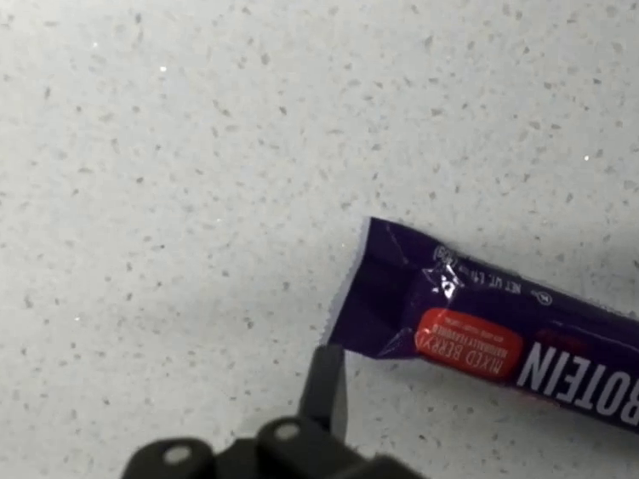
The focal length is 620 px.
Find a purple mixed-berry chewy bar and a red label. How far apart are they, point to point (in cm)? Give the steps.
Purple mixed-berry chewy bar: at (433, 305), depth ≈ 21.1 cm
Red label: at (467, 342), depth ≈ 21.2 cm
Gap in the image plane ≈ 1.7 cm
Depth gap = 21.2 - 21.1 = 0.1 cm
Total distance = sqrt(gap in the image plane^2 + depth gap^2) = sqrt(1.7^2 + 0.1^2) = 1.7 cm
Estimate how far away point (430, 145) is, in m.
0.210
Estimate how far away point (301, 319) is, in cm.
22.9
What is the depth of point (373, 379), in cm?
23.5
